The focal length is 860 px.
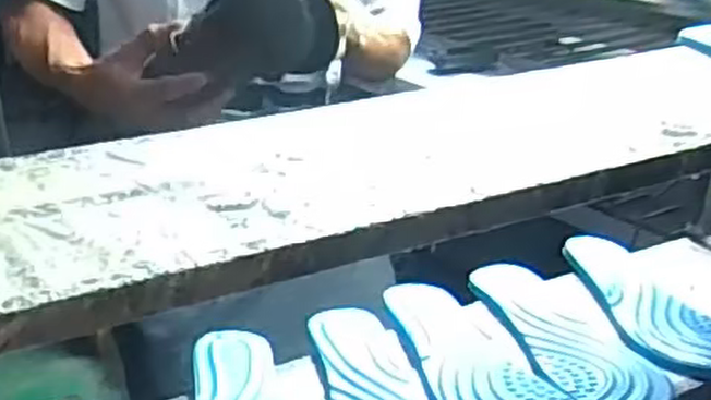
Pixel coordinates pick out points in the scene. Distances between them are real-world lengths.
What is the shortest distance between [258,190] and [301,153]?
0.199ft

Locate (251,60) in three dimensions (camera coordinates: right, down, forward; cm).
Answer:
(-9.9, -13.0, 83.3)

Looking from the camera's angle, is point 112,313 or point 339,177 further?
point 339,177

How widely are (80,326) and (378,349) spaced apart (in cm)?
35.5

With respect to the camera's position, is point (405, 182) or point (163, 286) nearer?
point (163, 286)

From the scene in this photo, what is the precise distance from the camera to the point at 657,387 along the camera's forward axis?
2.112 feet

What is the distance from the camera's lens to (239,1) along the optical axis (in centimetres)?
82.7

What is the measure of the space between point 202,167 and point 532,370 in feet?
1.067

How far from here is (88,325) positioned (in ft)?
1.250

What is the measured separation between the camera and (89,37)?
3.724 ft

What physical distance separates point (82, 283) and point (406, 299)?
0.411m

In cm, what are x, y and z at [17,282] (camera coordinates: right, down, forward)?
(-15.1, 3.7, 38.3)

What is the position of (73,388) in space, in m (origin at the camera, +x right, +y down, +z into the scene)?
(-0.318, 0.213, 0.957)

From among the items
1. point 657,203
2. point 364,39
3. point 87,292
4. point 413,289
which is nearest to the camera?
point 87,292

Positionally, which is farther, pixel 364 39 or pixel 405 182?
pixel 364 39

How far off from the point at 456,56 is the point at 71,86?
2.062 feet

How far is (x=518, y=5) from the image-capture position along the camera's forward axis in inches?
82.36

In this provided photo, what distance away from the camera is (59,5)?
1.071 m

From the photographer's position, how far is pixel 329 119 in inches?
23.78

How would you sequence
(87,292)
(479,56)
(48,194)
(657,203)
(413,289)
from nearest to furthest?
(87,292) < (48,194) < (413,289) < (657,203) < (479,56)

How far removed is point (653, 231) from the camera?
0.942m

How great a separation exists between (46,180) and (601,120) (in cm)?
37.7

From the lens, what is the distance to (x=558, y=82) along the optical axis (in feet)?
2.389
